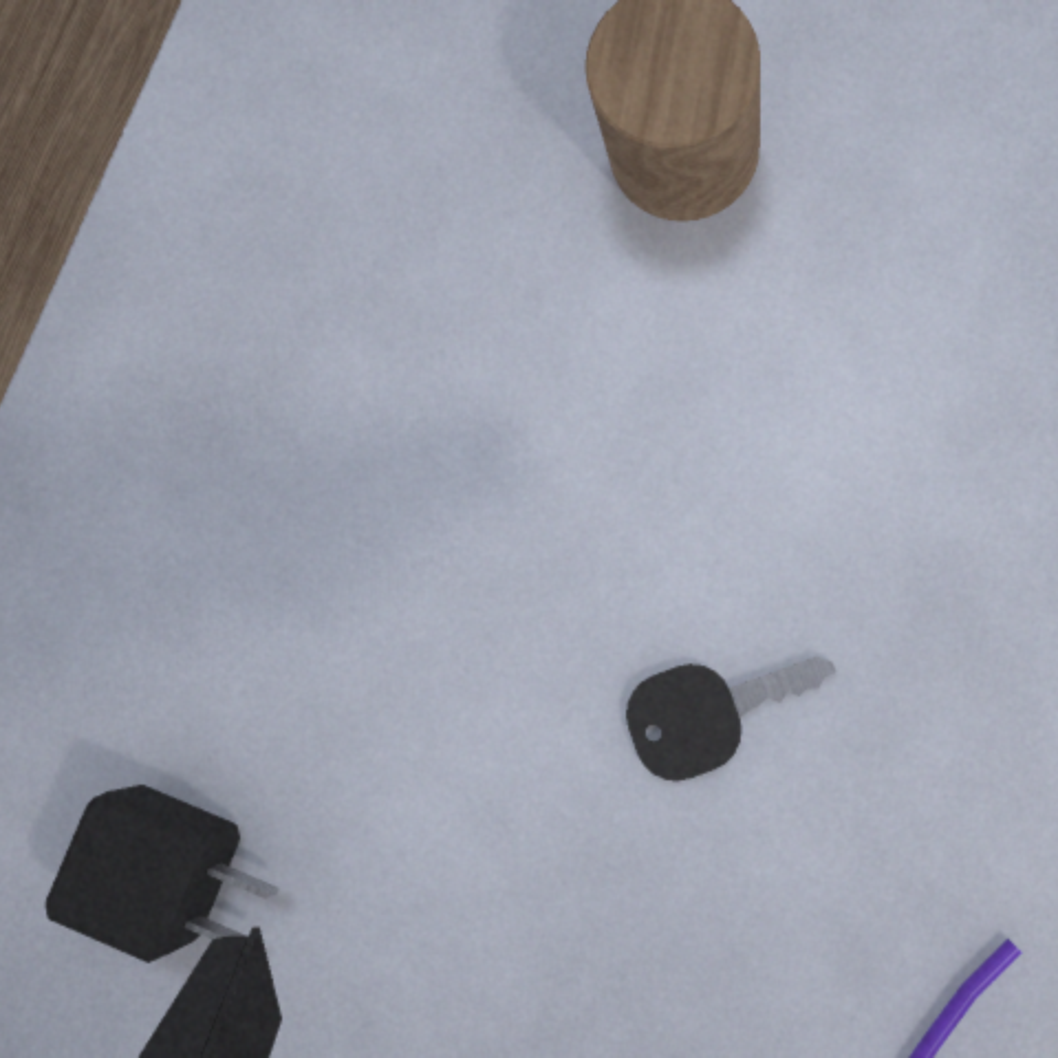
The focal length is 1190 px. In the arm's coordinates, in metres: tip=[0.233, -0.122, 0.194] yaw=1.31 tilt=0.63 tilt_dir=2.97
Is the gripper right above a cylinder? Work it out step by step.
Cylinder: pixel (677, 102)
Where the gripper would land if lowered vertically: (717, 809)
Gap right in the image ≈ -0.005 m
Gap up in the image ≈ 0.153 m
Image right, in the arm's axes = (cos(yaw), sin(yaw)) = (cos(1.31), sin(1.31)) = (0.258, 0.966)
Image up, in the arm's axes = (-sin(yaw), cos(yaw)) = (-0.966, 0.258)
Move = gap right * image right + gap up * image up = -0.005 * (0.258, 0.966) + 0.153 * (-0.966, 0.258) = (-0.149, 0.035) m
Goal = tip + move = (0.233, -0.122) + (-0.149, 0.035) = (0.084, -0.087) m
Length of the move = sqrt((-0.149)^2 + 0.035^2) = 0.153 m
Lined up (within 0.02 m)? 0.153 >= 0.02, so no
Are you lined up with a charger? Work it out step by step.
Charger: pixel (146, 873)
Where the gripper would land if lowered vertically: (717, 809)
Gap right in the image ≈ -0.125 m
Gap up in the image ≈ -0.010 m
Image right, in the arm's axes = (cos(yaw), sin(yaw)) = (cos(1.31), sin(1.31)) = (0.258, 0.966)
Image up, in the arm's axes = (-sin(yaw), cos(yaw)) = (-0.966, 0.258)
Move = gap right * image right + gap up * image up = -0.125 * (0.258, 0.966) + (-0.010) * (-0.966, 0.258) = (-0.023, -0.123) m
Goal = tip + move = (0.233, -0.122) + (-0.023, -0.123) = (0.210, -0.245) m
Length of the move = sqrt((-0.023)^2 + (-0.123)^2) = 0.125 m
Lined up (within 0.02 m)? 0.125 >= 0.02, so no
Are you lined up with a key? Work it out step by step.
Key: pixel (704, 713)
Where the gripper would land if lowered vertically: (717, 809)
Gap right in the image ≈ -0.003 m
Gap up in the image ≈ 0.022 m
Image right, in the arm's axes = (cos(yaw), sin(yaw)) = (cos(1.31), sin(1.31)) = (0.258, 0.966)
Image up, in the arm's axes = (-sin(yaw), cos(yaw)) = (-0.966, 0.258)
Move = gap right * image right + gap up * image up = -0.003 * (0.258, 0.966) + 0.022 * (-0.966, 0.258) = (-0.022, 0.003) m
Goal = tip + move = (0.233, -0.122) + (-0.022, 0.003) = (0.211, -0.119) m
Length of the move = sqrt((-0.022)^2 + 0.003^2) = 0.022 m
Lined up (within 0.02 m)? 0.022 >= 0.02, so no
